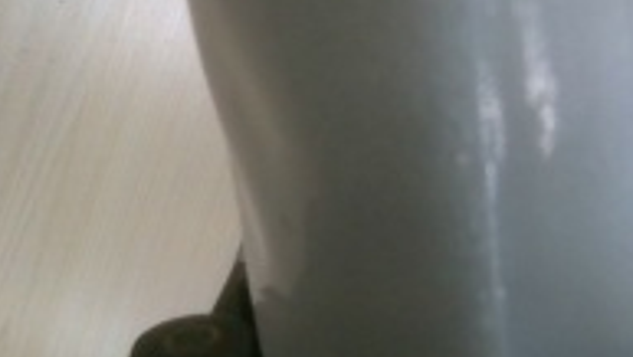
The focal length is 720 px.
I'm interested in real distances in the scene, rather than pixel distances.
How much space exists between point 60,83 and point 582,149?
0.26m

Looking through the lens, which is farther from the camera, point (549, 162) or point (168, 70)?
point (168, 70)

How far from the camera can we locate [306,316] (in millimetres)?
65

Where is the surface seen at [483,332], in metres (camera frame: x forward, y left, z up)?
(0.059, -0.014, -0.013)

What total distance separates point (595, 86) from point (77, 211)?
31.3cm

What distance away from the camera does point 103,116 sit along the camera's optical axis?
1.080 ft

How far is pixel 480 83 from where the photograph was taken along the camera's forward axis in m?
0.06

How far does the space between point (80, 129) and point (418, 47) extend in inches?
11.05

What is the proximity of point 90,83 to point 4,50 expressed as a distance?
0.208 ft

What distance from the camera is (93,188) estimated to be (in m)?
0.35

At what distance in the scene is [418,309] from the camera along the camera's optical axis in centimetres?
6.0

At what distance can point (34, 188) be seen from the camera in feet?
0.97

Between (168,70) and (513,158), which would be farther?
(168,70)

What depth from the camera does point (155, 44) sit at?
1.151 ft

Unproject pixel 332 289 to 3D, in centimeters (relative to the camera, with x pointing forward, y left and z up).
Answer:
(6.2, -0.2, -1.0)

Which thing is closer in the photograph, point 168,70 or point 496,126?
point 496,126

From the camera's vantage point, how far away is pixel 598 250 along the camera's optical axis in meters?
0.06

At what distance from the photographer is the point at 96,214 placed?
14.25 inches

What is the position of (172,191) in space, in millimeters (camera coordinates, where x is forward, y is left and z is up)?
(457, 87, -8)

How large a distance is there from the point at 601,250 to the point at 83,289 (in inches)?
14.13

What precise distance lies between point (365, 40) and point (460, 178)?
0.01m
